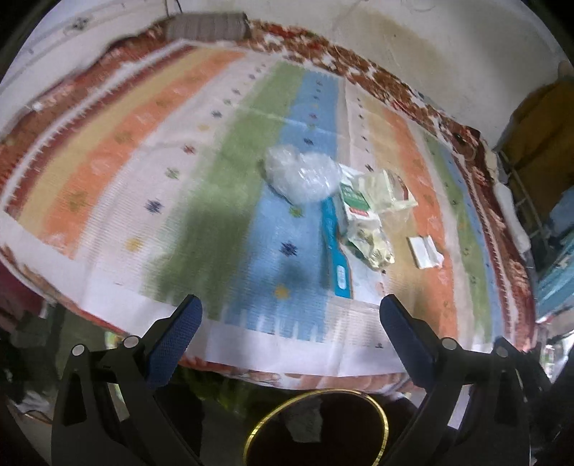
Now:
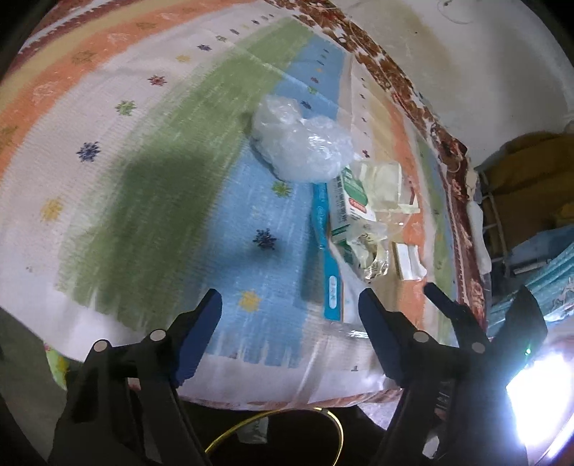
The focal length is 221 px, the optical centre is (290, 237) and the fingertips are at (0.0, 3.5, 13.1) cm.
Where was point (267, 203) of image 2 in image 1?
[287, 223]
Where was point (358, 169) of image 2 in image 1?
[357, 183]
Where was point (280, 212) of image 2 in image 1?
[297, 228]
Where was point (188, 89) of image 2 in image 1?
[214, 152]
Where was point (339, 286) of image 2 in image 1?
[348, 273]
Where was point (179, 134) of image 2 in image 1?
[215, 186]
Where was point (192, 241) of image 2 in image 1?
[236, 255]
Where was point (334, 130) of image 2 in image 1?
[318, 160]
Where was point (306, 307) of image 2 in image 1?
[326, 294]
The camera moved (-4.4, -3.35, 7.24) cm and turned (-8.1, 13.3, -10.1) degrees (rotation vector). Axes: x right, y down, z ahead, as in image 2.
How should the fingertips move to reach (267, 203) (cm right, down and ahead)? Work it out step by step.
Same point in image 1: (287, 223)
Lens distortion: small
With the camera's turn undone = (287, 223) rotated by (8.1, -13.3, 10.1) degrees = (240, 185)
Shift in x = 240 - 267 = -27 px
Pixels from centre = 240 - 290 = -50 px
Depth = (focal length × move right - pixels from centre × move ahead) / shift = (221 × (-4.4) - (-50) × 7.24) / (-27) = (-972.4 - (-362)) / (-27) = -610.4 / (-27) = 22.6 cm
Right of the camera = (x - centre x) × depth / focal length = (267 - 290) × 22.6 / 221 = -2.4 cm
Down from the camera = (y - centre y) × depth / focal length = (203 - 237) × 22.6 / 221 = -3.5 cm
From the fingertips = (right, down, depth) - fingertips = (-2.4, -3.5, 22.6) - (0.0, 3.5, 13.1) = (-2.4, -7.0, 9.5) cm
Would closing now pinch that exact spot? no
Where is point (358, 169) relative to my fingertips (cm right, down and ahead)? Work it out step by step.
Same point in image 1: (357, 183)
Lens distortion: small
With the camera's turn undone = (357, 183) rotated by (8.1, -13.3, 10.1) degrees = (317, 160)
Shift in x = 317 - 358 = -41 px
Pixels from centre = 317 - 290 = 27 px
Depth = (focal length × move right - pixels from centre × move ahead) / shift = (221 × (-4.4) - 27 × 7.24) / (-41) = (-972.4 - 195.48) / (-41) = -1167.88 / (-41) = 28.5 cm
Right of the camera ≈ 9.4 cm
Down from the camera ≈ -9.3 cm
From the fingertips = (right, down, depth) - fingertips = (9.4, -9.3, 28.5) - (0.0, 3.5, 13.1) = (9.4, -12.8, 15.4) cm
Would closing now pinch that exact spot? no
